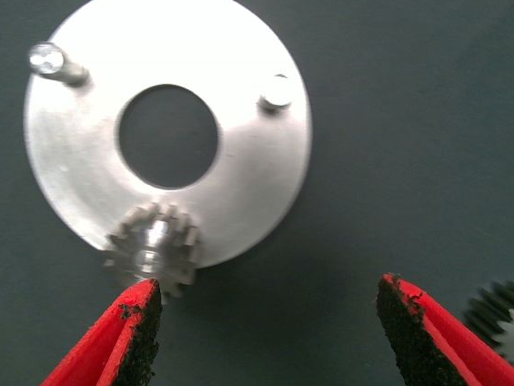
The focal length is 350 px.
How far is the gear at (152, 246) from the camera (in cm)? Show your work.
Real size ≈ 3.9 cm
Endpoints: (109, 236), (197, 258)
Size in the image = √((197 − 109)² + (258 − 236)²) = 91 px
Depth = focal length × real size ÷ size in the image = 350 × 3.9 ÷ 91 = 15.0 cm
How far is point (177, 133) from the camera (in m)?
0.172
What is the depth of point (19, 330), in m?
0.194
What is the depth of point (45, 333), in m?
0.195
